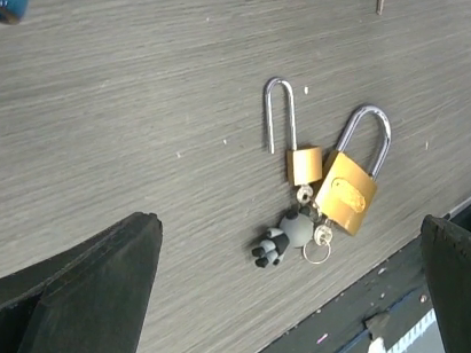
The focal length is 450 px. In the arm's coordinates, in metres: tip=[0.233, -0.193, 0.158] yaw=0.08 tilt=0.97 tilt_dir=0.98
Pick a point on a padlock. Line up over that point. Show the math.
Padlock: pixel (343, 197)
Spot straight below the gripper: (118, 164)
Gap right in the picture ≈ 0.174 m
Gap up in the picture ≈ -0.046 m
Picture right, in the arm's axes = (cos(yaw), sin(yaw)) = (cos(0.08), sin(0.08)) = (0.997, 0.080)
Picture up, in the arm's axes = (-sin(yaw), cos(yaw)) = (-0.080, 0.997)
Move = gap right × picture right + gap up × picture up = 0.174 × (0.997, 0.080) + (-0.046) × (-0.080, 0.997) = (0.177, -0.032) m
Target = tip + move = (0.233, -0.193) + (0.177, -0.032) = (0.410, -0.225) m
Distance to move = √(0.177² + (-0.032)²) = 0.180 m
Lined up to begin with (within 0.02 m)? 0.180 ≥ 0.02, so no
